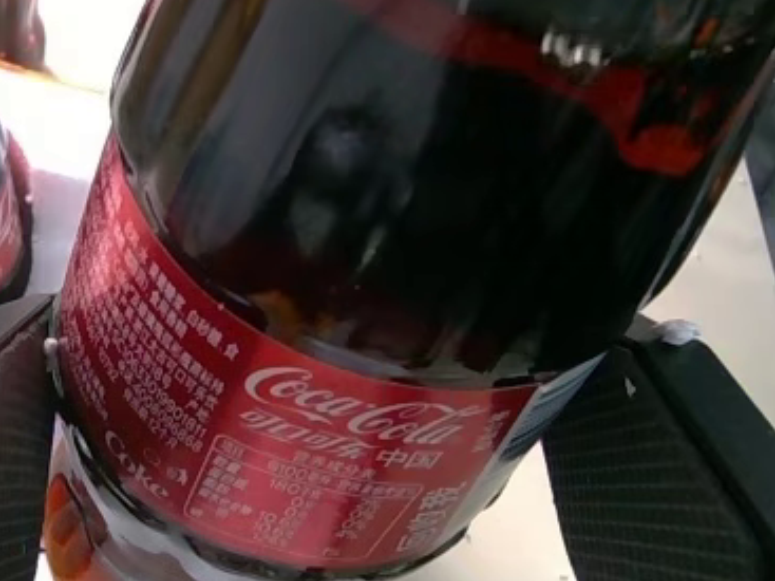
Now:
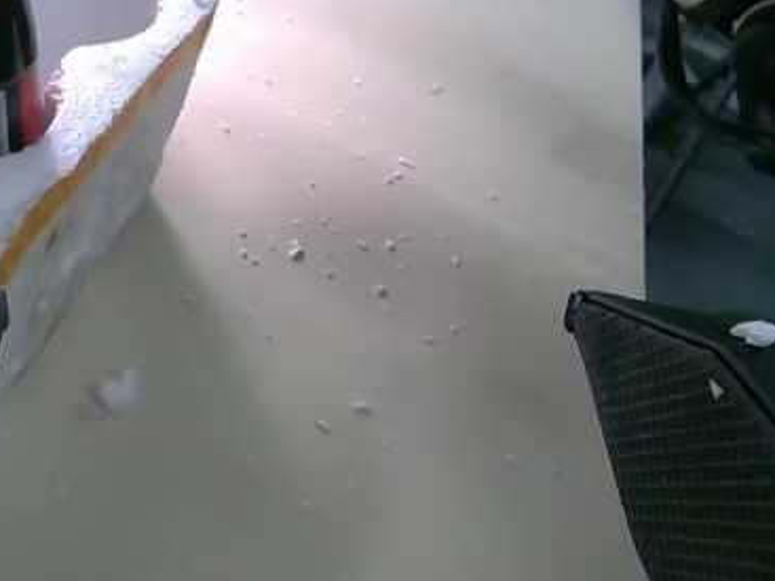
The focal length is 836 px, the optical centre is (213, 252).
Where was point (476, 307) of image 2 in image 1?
hidden
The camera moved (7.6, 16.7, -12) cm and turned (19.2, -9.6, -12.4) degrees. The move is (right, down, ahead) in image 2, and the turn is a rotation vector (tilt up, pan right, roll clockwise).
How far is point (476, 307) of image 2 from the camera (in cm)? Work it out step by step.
In image 1: hidden, so can't triangulate
Depth by eye: about 37.7 cm
